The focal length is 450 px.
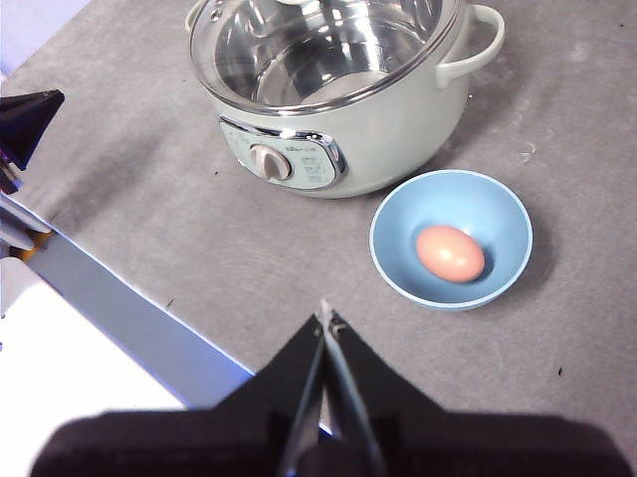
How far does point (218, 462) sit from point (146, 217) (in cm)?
49.3

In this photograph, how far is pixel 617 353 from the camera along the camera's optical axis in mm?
327

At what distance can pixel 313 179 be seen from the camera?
386 millimetres

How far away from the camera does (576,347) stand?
33.6cm

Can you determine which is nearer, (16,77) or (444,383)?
(444,383)

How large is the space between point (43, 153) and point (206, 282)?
34.5 centimetres

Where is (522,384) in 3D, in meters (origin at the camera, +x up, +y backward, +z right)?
(-0.109, -0.333, 0.144)

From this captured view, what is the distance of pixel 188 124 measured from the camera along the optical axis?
1.845 ft

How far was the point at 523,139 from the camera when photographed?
0.432 m

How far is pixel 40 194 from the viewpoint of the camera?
567mm

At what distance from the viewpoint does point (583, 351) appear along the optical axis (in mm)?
333

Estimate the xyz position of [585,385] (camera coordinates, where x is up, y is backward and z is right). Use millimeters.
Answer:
(-106, -322, 185)

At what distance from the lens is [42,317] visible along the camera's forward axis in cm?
48.5

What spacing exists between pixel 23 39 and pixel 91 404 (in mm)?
1227

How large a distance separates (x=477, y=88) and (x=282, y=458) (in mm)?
479

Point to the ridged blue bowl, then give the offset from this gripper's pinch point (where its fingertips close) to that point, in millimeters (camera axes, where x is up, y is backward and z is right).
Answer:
[445,203], offset (55, -256, 103)

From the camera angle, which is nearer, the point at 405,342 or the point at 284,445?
the point at 284,445
